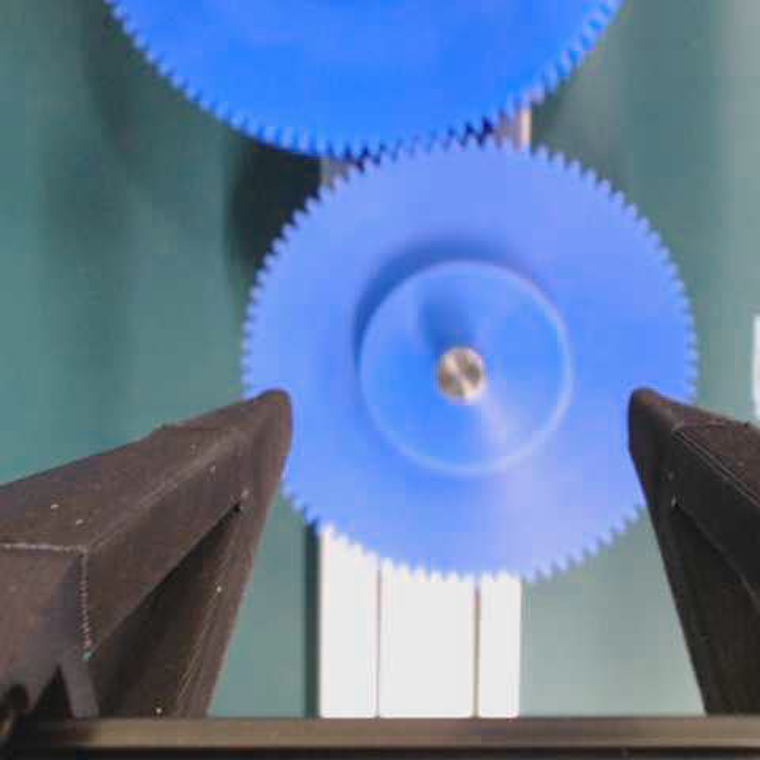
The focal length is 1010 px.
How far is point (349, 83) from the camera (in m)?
0.27
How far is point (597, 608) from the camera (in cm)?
32.4
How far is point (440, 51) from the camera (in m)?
0.27
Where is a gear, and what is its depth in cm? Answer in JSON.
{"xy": [471, 361], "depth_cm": 24.2}
